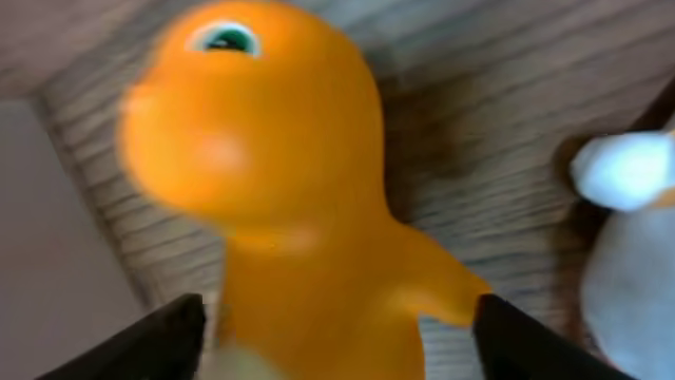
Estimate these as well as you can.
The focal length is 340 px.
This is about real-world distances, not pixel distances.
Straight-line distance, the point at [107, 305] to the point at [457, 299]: 14.4 cm.
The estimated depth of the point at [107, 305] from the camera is 14.7 cm.
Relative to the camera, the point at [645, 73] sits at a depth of 10.7 cm.
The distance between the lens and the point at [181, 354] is 8.4 cm.
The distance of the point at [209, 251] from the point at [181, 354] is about 7.1 cm.
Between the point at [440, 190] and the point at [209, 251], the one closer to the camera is the point at [440, 190].
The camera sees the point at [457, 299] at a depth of 9.3 cm.
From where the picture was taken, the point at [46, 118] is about 13.8 cm away.
